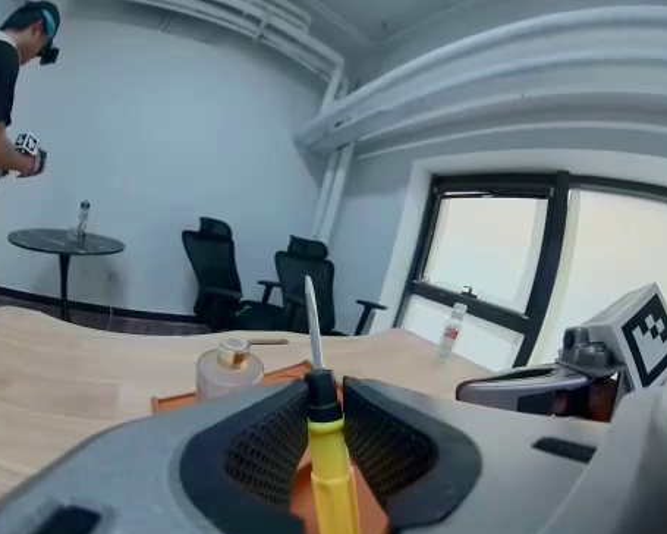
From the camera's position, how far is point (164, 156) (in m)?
1.393

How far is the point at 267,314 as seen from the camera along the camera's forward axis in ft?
4.829

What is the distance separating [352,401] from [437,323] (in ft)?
5.262

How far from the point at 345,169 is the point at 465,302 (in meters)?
1.408

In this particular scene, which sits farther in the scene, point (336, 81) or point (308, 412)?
point (336, 81)

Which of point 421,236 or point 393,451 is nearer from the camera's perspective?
point 393,451

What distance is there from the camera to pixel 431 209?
5.266 ft

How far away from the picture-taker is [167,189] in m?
1.471

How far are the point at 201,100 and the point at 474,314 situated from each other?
2.638 m

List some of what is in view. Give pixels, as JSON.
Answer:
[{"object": "yellow screwdriver", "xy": [330, 481]}]

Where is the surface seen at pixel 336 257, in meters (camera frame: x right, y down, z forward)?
(0.028, -0.086, 1.992)

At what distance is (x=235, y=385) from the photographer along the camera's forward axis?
6.44 inches

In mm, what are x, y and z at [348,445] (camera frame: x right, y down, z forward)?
(8, 87, 91)

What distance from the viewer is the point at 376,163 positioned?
5.865ft

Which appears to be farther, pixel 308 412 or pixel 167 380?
pixel 167 380

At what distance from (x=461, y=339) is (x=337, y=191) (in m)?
1.471

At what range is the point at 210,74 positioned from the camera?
4.621ft

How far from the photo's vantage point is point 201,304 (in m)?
1.261
